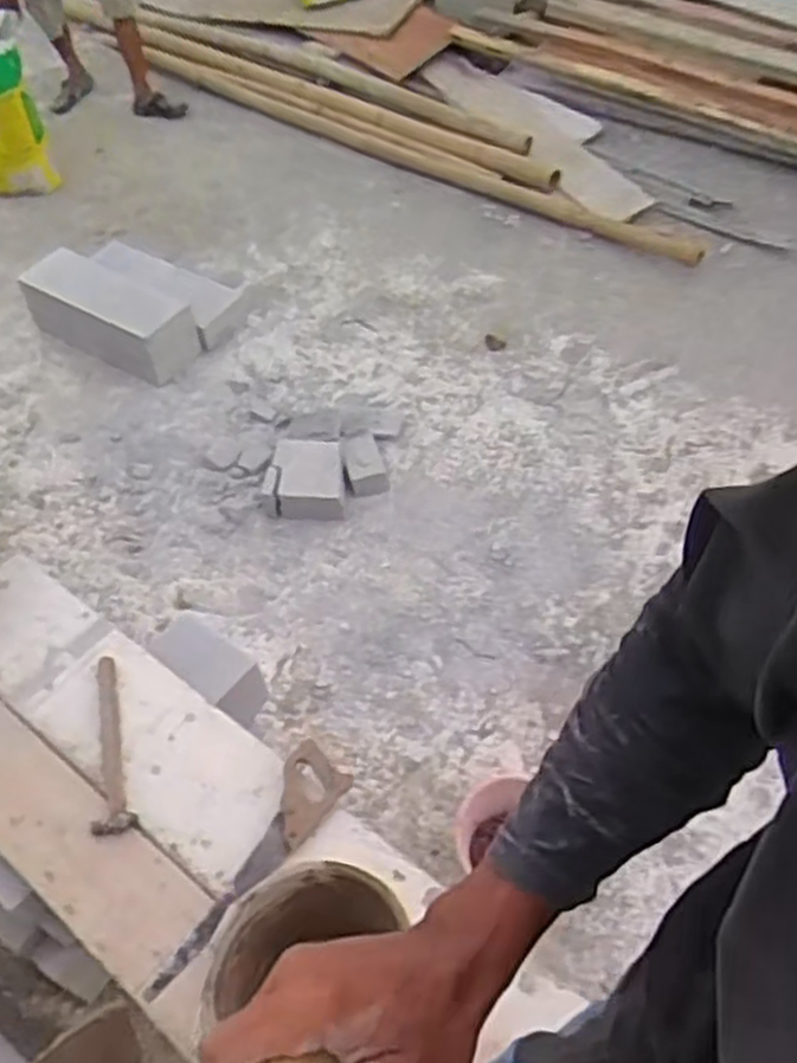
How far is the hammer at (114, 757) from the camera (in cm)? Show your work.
Edges: (113, 658), (107, 836)
Actual size parallel to the image plane ≈ 31.7 cm
Size in pixels = √((113 - 107)² + (836 - 658)²) = 178 px
Focal length ≈ 910 px
Distance from the camera = focal length × actual size / size in pixels = 910 × 31.7 / 178 = 162.1 cm
